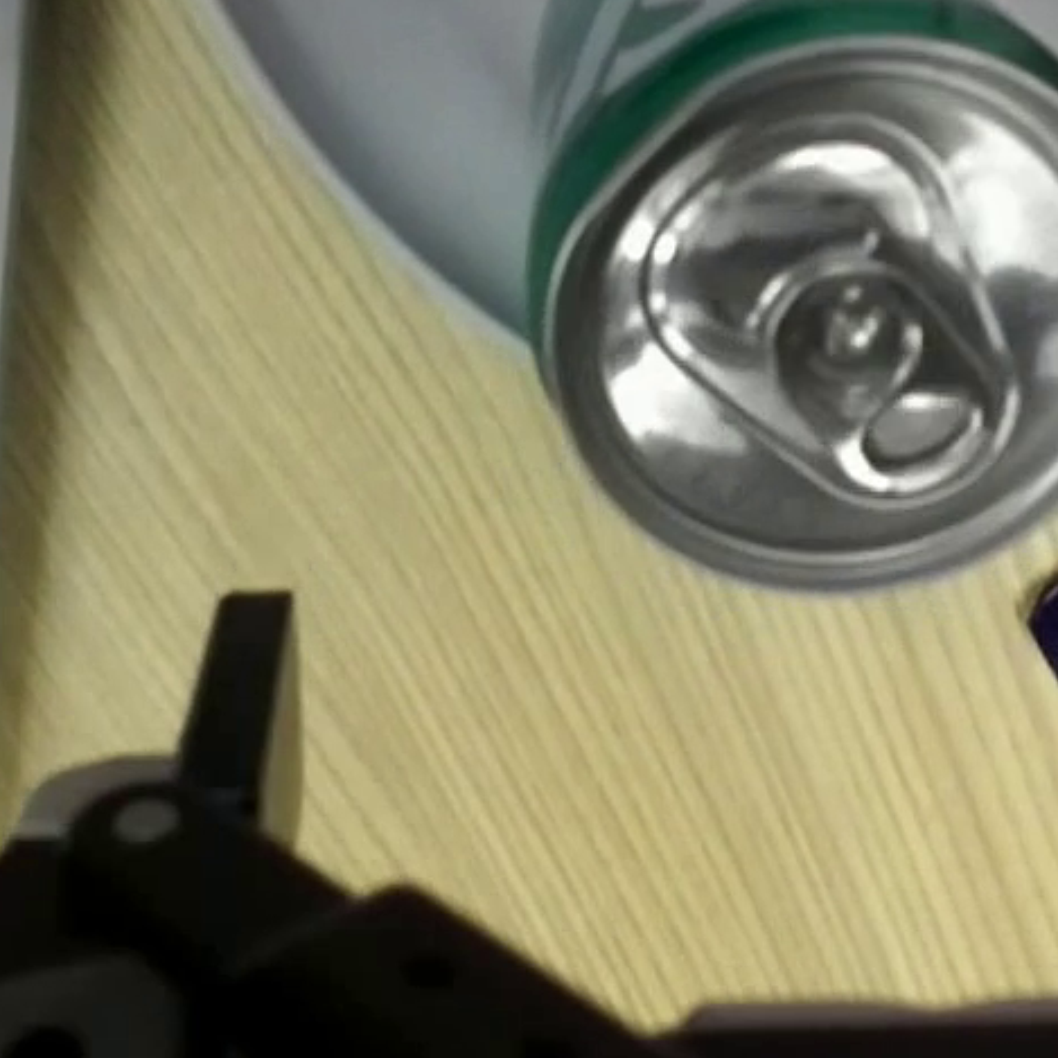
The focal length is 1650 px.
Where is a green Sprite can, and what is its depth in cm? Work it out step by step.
Position in the image: (842, 240)
Opposite edges: (605, 488), (1005, 16)
Span in the image = sqrt((1005 - 605)**2 + (488 - 16)**2) = 619 px
True span ~ 5.3 cm
Distance = focal length * true span / span in the image = 1650 * 5.3 / 619 = 14.1 cm
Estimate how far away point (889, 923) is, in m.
0.308
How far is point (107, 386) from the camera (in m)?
0.272
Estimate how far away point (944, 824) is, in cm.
29.8
